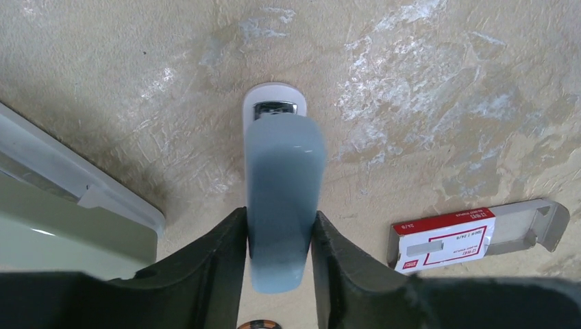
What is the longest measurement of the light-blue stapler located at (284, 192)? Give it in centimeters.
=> ~10.0cm
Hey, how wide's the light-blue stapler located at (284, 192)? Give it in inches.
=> ~1.1in
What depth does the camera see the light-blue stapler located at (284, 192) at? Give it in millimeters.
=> ~107mm
